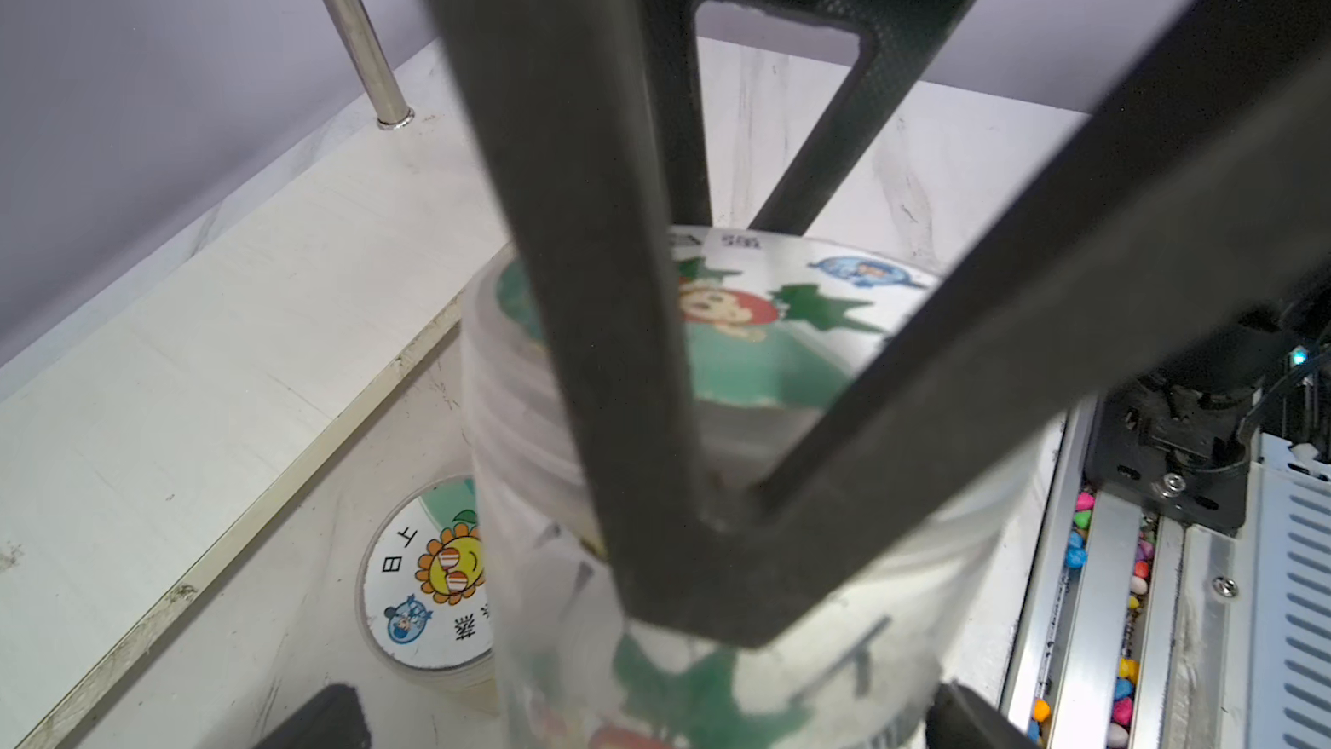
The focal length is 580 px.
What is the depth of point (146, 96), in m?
0.50
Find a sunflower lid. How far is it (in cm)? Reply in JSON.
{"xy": [423, 603], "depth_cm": 23.3}
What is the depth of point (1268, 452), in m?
0.32
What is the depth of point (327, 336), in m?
0.35
